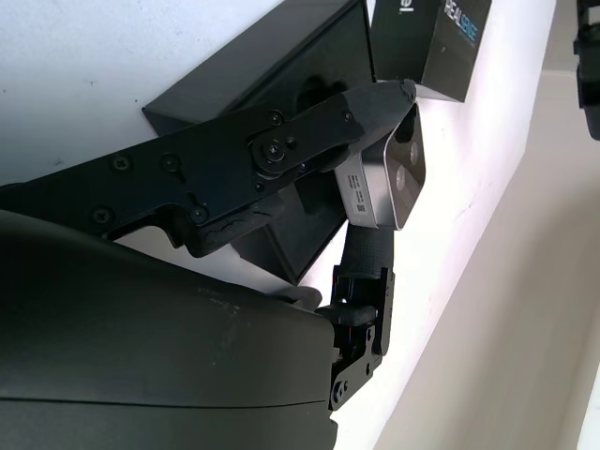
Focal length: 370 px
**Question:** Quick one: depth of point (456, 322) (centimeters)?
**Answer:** 100

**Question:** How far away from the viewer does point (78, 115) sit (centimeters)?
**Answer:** 11

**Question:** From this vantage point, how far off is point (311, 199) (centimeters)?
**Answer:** 15

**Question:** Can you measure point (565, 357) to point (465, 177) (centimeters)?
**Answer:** 77

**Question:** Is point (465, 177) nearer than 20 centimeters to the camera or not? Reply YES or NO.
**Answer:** NO

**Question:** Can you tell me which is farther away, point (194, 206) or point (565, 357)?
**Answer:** point (565, 357)

